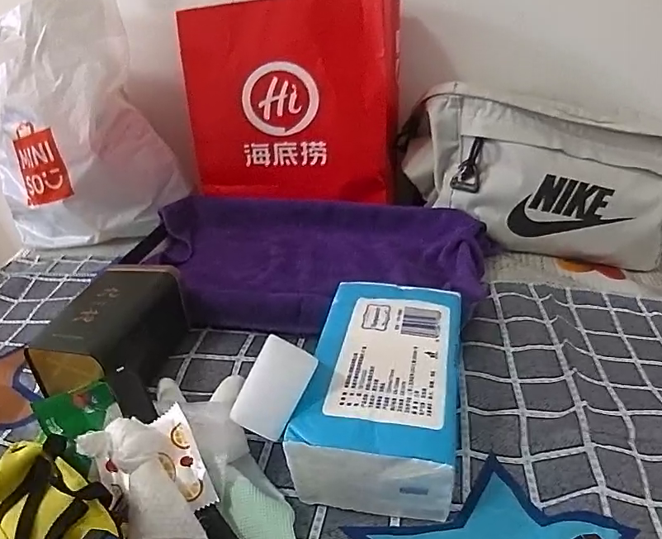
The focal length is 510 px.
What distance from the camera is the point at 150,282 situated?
1.254ft

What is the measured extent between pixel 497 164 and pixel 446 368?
0.310 metres

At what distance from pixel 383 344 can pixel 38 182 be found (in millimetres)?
470

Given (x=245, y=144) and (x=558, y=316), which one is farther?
(x=245, y=144)

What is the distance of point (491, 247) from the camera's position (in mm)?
540

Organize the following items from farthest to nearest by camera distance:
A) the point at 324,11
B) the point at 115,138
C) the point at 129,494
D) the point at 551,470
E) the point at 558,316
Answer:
the point at 115,138, the point at 324,11, the point at 558,316, the point at 551,470, the point at 129,494

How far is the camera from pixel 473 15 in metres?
0.571

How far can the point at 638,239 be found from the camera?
1.650 feet

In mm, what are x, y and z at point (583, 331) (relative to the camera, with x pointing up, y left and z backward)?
(-47, -227, -416)

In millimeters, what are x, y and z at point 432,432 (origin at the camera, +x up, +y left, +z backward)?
(-81, -51, -244)

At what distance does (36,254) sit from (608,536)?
2.235ft

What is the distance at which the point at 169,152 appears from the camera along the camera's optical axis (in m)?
0.603

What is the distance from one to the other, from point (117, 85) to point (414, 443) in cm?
50.6

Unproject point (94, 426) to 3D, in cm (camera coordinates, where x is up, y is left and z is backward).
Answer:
(-9.2, 15.0, -28.5)

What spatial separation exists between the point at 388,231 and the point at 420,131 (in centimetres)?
14.2

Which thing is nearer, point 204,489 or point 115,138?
point 204,489

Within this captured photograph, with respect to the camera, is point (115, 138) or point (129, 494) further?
point (115, 138)

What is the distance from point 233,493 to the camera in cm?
25.6

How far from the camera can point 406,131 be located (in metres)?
0.613

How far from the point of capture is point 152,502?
0.230 m

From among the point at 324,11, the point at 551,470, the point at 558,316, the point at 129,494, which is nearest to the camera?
the point at 129,494

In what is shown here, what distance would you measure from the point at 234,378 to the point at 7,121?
1.477ft

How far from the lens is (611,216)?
498mm
